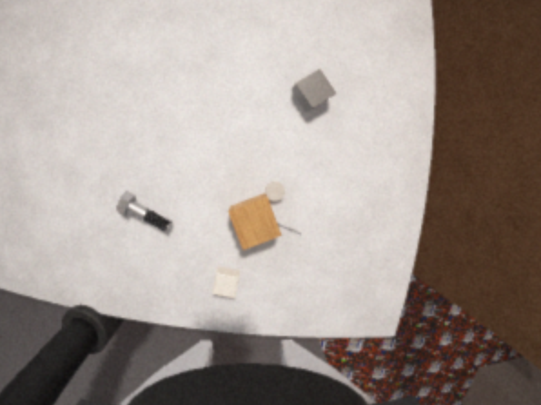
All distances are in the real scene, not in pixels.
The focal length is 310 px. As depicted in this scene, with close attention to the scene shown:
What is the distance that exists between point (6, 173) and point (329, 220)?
0.542 metres

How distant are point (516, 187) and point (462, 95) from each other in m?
0.319

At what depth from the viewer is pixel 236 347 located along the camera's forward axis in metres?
0.854

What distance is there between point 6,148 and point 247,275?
0.465 metres

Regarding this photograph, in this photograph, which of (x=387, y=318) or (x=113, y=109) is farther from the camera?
(x=387, y=318)

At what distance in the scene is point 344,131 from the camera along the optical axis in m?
0.427

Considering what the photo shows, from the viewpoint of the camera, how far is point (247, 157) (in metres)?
0.421

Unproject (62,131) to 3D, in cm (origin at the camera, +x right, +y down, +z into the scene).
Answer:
(-31.7, -11.3, 39.0)

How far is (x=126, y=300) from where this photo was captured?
43.2cm

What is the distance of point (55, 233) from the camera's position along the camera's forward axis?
16.07 inches

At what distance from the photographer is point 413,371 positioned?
4.545 ft

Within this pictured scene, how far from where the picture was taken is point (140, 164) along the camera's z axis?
409 millimetres

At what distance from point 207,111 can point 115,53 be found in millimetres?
175

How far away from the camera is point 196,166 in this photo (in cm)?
41.6

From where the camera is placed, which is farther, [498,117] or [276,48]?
[498,117]

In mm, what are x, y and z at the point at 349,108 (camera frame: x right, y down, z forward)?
(115, -137, 423)

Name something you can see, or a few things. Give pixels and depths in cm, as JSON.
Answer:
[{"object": "block", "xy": [255, 220], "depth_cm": 38.0}, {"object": "cube", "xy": [226, 282], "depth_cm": 40.7}, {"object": "bolt", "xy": [131, 207], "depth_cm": 39.1}, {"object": "cap", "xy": [275, 191], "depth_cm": 41.5}]
